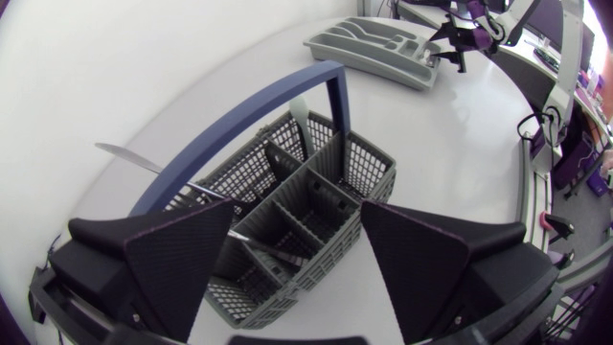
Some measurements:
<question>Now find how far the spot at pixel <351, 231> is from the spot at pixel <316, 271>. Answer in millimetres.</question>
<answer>~52 millimetres</answer>
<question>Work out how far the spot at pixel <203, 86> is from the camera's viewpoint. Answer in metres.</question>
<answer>~0.59 metres</answer>
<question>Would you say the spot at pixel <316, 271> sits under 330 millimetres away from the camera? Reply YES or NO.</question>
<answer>YES</answer>
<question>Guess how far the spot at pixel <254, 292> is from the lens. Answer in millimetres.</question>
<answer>~244 millimetres</answer>
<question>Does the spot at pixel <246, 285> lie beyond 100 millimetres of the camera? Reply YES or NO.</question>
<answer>YES</answer>
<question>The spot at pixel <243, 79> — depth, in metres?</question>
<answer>~0.57 metres</answer>
